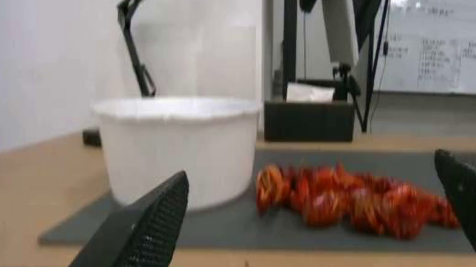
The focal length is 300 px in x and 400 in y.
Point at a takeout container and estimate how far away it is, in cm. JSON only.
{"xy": [156, 137], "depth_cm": 32.5}
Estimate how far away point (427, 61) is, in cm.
256.5
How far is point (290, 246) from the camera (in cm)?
29.9
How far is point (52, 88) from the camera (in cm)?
86.9
